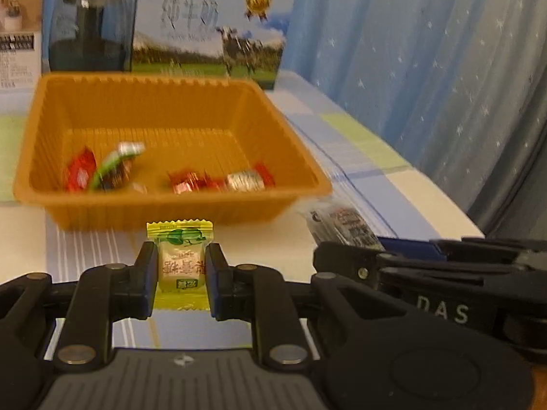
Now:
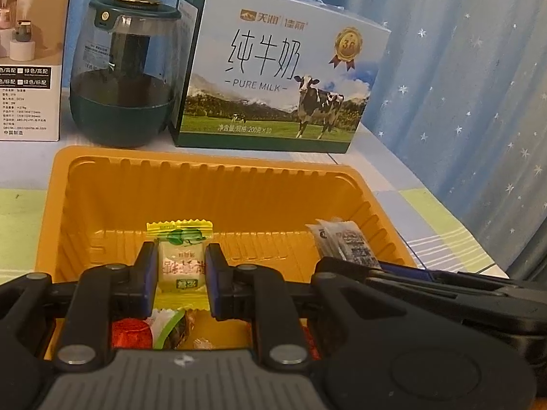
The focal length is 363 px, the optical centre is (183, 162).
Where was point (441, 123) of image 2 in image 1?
[375, 70]
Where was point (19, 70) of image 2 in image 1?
[11, 37]
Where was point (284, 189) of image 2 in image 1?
[197, 96]
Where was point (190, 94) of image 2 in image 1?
[135, 46]
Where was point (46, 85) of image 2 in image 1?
[31, 47]
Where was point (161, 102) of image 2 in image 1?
[114, 54]
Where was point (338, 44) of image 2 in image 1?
[249, 1]
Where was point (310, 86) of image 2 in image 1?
[230, 36]
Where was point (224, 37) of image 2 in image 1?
[156, 3]
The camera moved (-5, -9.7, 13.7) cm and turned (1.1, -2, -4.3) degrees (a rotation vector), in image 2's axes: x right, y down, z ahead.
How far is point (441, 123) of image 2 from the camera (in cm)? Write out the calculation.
In image 1: (375, 70)
Lens distortion: too large to triangulate
Depth ~ 68.2 cm
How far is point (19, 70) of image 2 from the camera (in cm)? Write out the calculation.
In image 1: (11, 37)
Lens distortion: too large to triangulate
Depth ~ 34.9 cm
